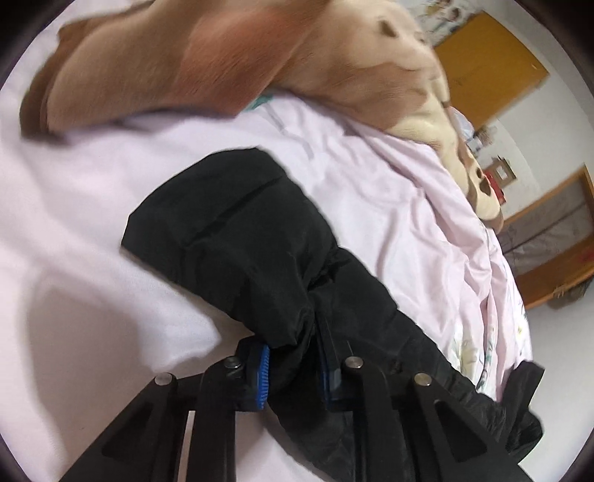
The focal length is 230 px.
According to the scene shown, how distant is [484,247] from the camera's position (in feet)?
1.103

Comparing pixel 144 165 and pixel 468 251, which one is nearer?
pixel 144 165

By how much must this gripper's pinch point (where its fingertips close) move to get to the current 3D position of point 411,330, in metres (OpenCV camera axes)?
(0.091, 0.021, 0.026)

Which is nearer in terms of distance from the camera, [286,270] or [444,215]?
[286,270]

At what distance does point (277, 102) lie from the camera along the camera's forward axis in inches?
9.34

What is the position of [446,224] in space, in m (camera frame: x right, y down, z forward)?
(0.267, -0.060, 0.336)

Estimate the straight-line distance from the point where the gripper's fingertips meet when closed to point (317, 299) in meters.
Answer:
0.019

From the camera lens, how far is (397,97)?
0.806 ft

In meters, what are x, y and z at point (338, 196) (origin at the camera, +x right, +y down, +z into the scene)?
(0.042, -0.061, 0.215)

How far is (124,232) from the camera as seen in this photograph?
9.4 centimetres

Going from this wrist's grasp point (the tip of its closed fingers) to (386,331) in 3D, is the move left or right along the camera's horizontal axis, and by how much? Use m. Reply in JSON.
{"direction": "right", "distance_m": 0.063}

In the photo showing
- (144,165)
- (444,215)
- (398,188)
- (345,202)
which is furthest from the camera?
(444,215)

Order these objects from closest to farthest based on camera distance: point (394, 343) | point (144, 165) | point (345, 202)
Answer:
point (144, 165), point (394, 343), point (345, 202)

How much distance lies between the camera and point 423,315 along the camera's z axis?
8.00 inches

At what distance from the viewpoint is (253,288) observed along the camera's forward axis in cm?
9.4

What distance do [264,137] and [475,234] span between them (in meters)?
0.398

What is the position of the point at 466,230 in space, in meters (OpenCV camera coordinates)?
(0.313, -0.052, 0.331)

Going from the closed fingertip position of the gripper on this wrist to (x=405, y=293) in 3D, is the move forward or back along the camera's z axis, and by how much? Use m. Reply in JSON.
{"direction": "forward", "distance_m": 0.072}

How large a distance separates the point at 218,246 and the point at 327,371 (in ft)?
0.225

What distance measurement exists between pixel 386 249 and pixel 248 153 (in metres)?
0.153

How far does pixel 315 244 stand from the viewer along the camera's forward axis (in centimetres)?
13.5

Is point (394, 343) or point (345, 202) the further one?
point (345, 202)

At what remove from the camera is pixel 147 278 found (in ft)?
0.324

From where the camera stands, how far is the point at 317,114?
0.271 metres

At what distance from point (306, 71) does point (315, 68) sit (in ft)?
0.039

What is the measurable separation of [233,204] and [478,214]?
80.3 cm

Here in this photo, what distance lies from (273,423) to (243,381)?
0.188 ft
